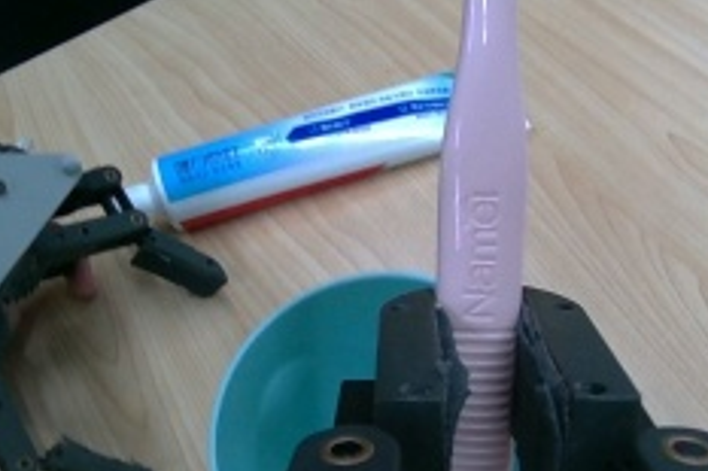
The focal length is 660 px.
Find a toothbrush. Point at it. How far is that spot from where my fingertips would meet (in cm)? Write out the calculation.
Where the fingertips would meet: at (470, 344), depth ≈ 11.2 cm
Toothbrush: at (484, 144), depth ≈ 9.4 cm
Forward = object depth − fingertip depth = 9.4 − 11.2 = -1.8 cm
Right of the fingertips ≈ 0.1 cm
Down from the fingertips ≈ -3.0 cm
Total distance = √(forward² + right² + down²) = √((-1.8)² + 0.1² + (-3.0)²) = 3.5 cm
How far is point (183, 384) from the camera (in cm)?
29.7
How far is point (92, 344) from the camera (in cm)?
31.4
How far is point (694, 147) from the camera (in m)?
0.331
